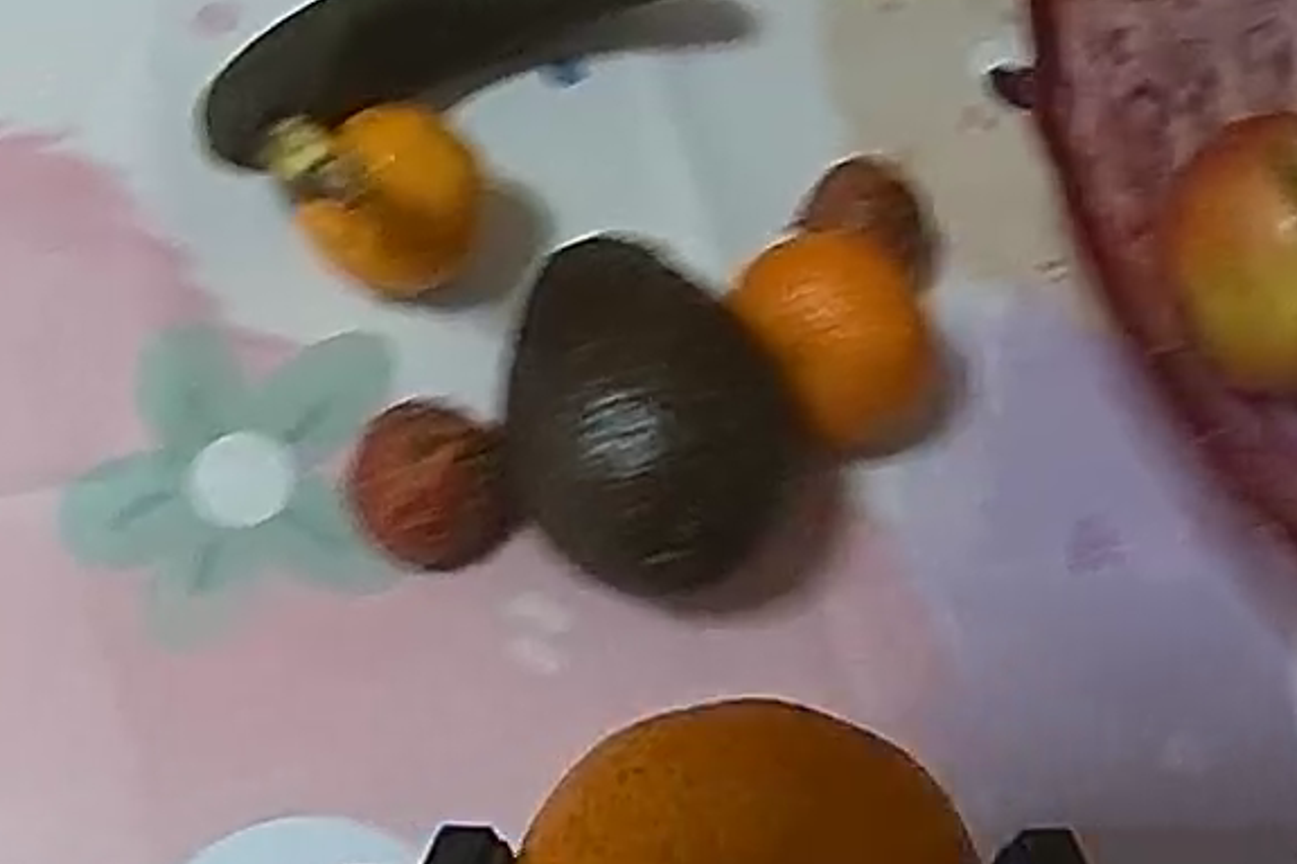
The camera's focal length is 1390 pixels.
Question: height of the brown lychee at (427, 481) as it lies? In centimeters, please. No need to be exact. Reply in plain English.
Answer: I'd say 3 cm.

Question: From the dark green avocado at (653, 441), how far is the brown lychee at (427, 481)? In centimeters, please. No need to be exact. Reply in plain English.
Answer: 5 cm or so.

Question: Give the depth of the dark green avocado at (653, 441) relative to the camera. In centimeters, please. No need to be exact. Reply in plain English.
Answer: I'd say 25 cm.

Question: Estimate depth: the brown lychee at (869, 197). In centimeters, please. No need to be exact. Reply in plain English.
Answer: Close to 31 cm.

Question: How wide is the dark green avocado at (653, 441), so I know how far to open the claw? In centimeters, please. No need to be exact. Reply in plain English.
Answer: 6 cm

